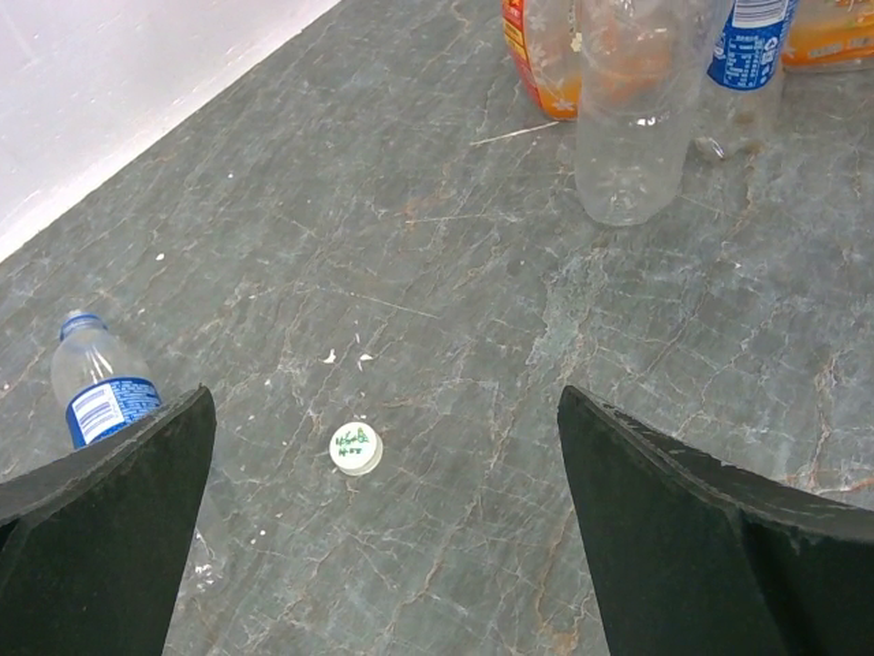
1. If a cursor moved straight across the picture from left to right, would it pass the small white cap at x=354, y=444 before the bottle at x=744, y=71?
yes
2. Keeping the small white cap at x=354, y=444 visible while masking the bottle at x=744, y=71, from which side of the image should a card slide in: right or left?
right
